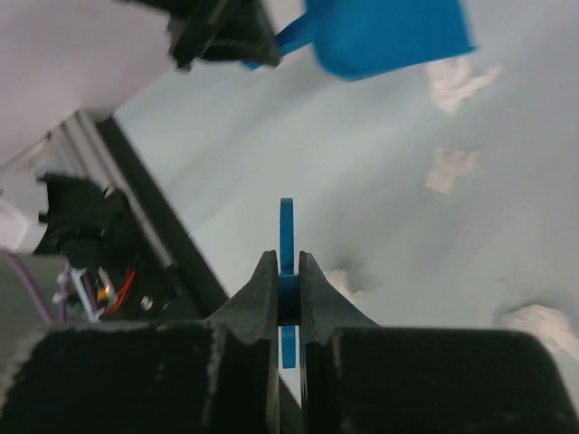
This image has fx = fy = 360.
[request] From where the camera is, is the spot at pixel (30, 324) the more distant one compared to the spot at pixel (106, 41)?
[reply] No
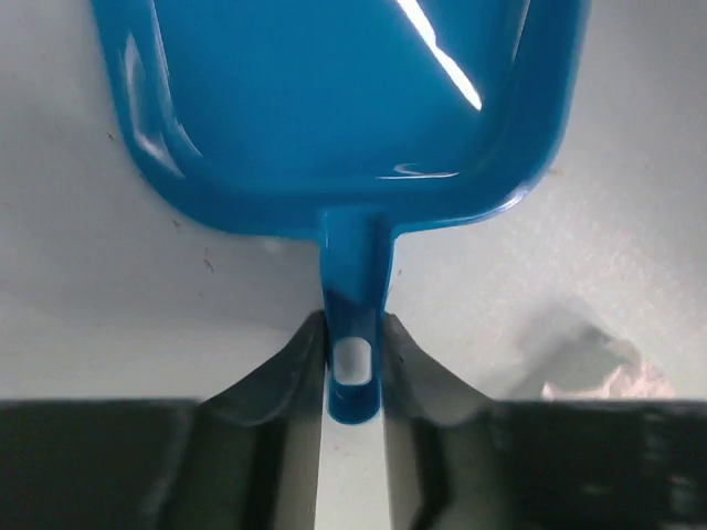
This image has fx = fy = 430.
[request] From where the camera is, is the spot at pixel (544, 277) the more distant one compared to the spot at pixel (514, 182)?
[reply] Yes
